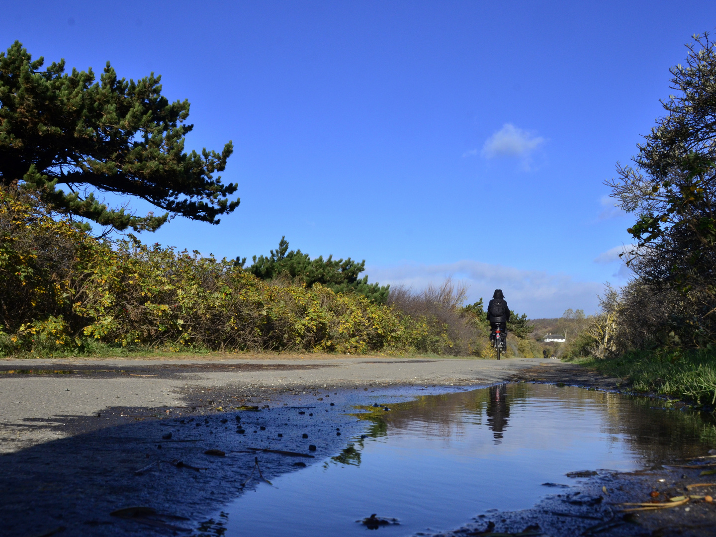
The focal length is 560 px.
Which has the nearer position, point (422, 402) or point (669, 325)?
point (422, 402)

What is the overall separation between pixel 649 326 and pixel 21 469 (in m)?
13.2

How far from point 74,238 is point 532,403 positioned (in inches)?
391

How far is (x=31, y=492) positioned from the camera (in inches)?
93.8

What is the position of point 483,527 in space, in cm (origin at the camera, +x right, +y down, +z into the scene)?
(52, 107, 230)

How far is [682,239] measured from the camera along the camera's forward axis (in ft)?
25.7

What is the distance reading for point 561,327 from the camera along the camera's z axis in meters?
67.9

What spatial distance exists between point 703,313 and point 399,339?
1690 centimetres

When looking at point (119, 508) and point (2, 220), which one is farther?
point (2, 220)

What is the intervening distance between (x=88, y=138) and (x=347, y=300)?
10.6 metres

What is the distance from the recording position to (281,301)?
17.9m

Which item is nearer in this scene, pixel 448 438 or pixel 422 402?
pixel 448 438

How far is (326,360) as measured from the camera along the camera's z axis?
623 inches

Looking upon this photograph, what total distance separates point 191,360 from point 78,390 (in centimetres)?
648

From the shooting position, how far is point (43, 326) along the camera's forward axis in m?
10.8

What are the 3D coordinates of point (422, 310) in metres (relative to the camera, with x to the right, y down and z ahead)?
(3.69, 2.37, 31.74)

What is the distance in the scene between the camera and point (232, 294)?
15.9 meters

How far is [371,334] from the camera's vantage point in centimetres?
2351

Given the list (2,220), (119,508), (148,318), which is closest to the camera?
(119,508)

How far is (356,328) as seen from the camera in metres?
22.3

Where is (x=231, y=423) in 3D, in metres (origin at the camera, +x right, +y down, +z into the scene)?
(-1.02, 1.25, 4.51)

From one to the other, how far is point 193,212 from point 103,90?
4934 mm

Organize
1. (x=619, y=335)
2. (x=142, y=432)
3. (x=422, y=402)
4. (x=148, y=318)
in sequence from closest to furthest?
(x=142, y=432)
(x=422, y=402)
(x=148, y=318)
(x=619, y=335)
